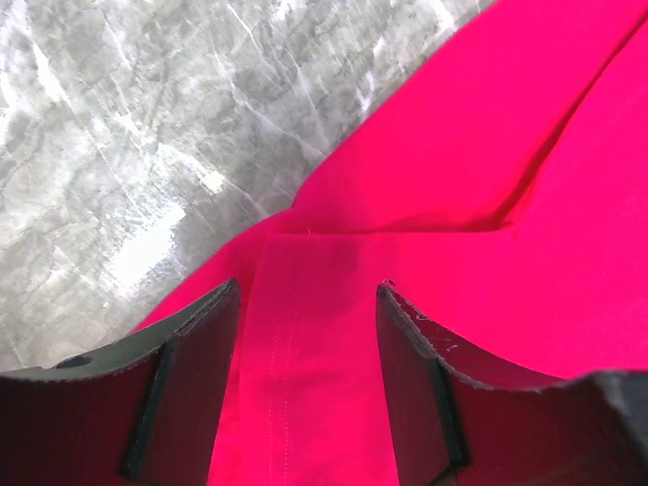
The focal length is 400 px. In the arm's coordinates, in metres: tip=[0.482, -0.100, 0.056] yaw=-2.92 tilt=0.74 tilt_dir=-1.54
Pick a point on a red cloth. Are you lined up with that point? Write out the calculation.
Red cloth: pixel (489, 191)
Going straight down, the gripper lands at: (299, 276)
Offset right in the image ≈ 0.093 m
Offset up in the image ≈ 0.037 m
Image right, in the arm's axes = (cos(yaw), sin(yaw)) = (cos(-2.92), sin(-2.92)) = (-0.976, -0.220)
Image up, in the arm's axes = (-sin(yaw), cos(yaw)) = (0.220, -0.976)
Move = offset right * image right + offset up * image up = 0.093 * (-0.976, -0.220) + 0.037 * (0.220, -0.976) = (-0.083, -0.057) m
New position = tip + move = (0.482, -0.100) + (-0.083, -0.057) = (0.399, -0.157) m
Distance to move = sqrt((-0.083)^2 + (-0.057)^2) = 0.101 m
Lined up (within 0.02 m)? 0.101 >= 0.02, so no
